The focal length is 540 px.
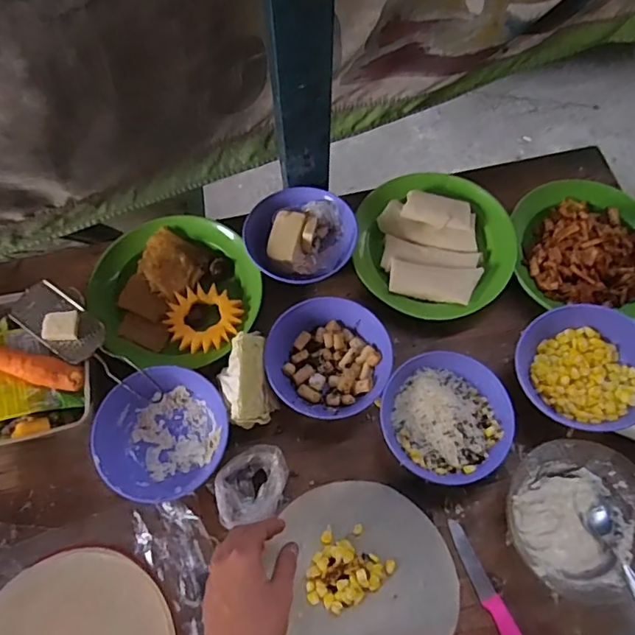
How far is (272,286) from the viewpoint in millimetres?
699

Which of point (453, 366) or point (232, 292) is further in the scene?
point (232, 292)

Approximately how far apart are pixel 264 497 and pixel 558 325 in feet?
1.348

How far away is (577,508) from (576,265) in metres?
0.300

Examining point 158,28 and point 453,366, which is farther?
point 158,28

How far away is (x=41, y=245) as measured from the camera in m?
1.060

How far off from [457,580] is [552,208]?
0.526 meters

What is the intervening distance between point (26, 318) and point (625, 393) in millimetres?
699

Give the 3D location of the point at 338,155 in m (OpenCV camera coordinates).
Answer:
(0.089, -0.683, 2.274)

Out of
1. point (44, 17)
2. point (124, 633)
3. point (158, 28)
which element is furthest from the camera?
point (158, 28)

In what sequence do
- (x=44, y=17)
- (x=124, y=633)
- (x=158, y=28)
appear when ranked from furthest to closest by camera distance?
(x=158, y=28) > (x=44, y=17) > (x=124, y=633)

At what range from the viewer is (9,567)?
1.954ft

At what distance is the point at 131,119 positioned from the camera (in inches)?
33.44

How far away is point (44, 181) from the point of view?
2.836ft

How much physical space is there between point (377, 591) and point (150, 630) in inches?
9.43

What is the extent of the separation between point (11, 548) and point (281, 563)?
326 mm

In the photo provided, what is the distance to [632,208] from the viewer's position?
77.2 centimetres

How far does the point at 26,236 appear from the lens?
1004mm

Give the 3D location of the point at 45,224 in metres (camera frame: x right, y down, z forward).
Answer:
(-0.509, -0.174, 1.008)

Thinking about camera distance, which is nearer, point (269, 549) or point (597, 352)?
point (269, 549)

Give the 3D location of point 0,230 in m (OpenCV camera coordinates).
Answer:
(-0.565, -0.156, 0.960)

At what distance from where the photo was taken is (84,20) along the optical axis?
0.641 meters

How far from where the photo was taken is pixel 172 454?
2.093 feet
